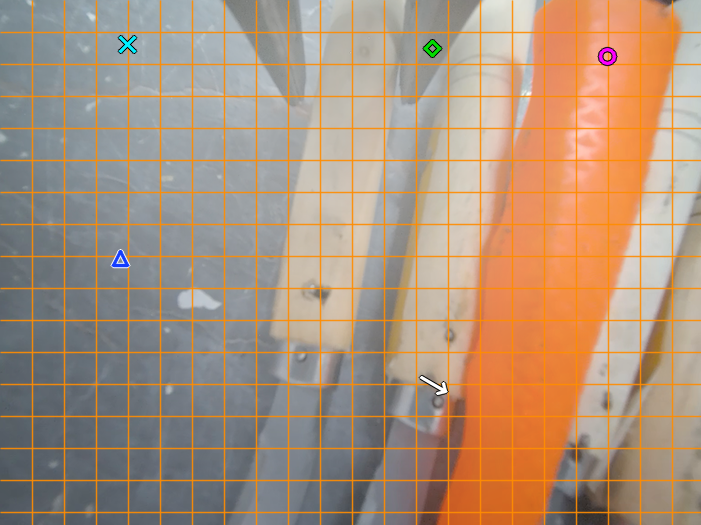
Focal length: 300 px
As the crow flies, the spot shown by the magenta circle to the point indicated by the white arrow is 8 cm.
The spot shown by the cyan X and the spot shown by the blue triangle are 7 cm apart.
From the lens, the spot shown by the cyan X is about 10 cm away.
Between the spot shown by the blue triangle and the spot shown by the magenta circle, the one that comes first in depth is the spot shown by the magenta circle.
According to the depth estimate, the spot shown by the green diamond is 7 cm from the camera.
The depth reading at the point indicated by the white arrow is 7 cm.
